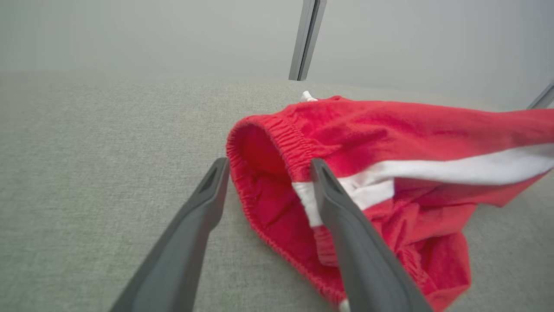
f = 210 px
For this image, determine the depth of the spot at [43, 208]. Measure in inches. Roughly 5.4 inches.
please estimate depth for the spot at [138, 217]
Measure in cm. 14.4 centimetres or so.
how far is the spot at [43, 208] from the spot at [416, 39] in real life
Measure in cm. 87.6 centimetres
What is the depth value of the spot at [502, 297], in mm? I'd estimate 140 millimetres.
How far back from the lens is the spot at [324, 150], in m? Approximately 0.123 metres.
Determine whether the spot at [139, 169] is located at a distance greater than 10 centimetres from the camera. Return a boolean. true
